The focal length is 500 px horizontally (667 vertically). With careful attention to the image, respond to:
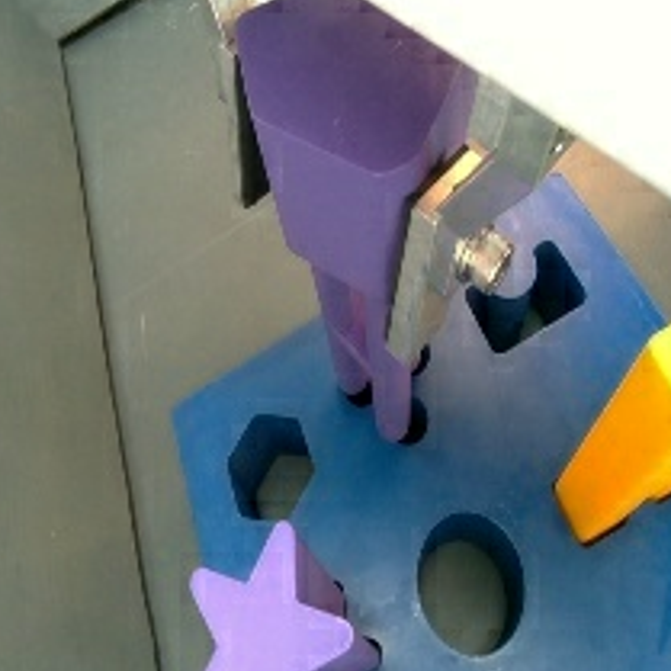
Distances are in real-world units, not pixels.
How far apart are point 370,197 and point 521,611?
0.521ft

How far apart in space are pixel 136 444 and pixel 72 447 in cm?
4.0

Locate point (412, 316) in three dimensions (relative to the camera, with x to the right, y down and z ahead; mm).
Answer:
(20, -4, 135)

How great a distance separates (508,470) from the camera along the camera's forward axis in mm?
227

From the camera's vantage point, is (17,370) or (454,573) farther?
(17,370)

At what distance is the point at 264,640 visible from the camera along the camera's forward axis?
0.121 meters

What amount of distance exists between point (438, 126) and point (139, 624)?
0.247m

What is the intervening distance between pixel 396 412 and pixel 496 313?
8.5 centimetres

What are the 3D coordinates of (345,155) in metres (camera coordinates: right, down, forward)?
(0.002, -0.031, 0.117)

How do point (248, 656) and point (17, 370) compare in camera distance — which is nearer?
point (248, 656)

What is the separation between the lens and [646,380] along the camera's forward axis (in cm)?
13.9

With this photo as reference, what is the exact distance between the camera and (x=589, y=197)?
33.0 centimetres

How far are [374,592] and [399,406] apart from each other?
0.204ft

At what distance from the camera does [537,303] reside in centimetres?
30.2

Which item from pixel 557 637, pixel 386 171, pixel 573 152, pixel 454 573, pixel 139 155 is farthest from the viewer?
pixel 139 155

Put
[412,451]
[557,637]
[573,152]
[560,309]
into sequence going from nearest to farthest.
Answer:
1. [557,637]
2. [412,451]
3. [560,309]
4. [573,152]

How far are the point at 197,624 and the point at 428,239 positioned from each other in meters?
0.227

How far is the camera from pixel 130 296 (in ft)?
1.166

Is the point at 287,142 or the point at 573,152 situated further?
the point at 573,152

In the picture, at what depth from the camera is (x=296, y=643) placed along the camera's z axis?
11.9cm

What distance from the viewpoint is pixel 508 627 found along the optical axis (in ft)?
0.747

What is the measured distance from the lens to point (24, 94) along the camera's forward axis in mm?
402

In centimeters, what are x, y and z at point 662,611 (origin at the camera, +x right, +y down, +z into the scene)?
(12.6, 8.0, 20.0)
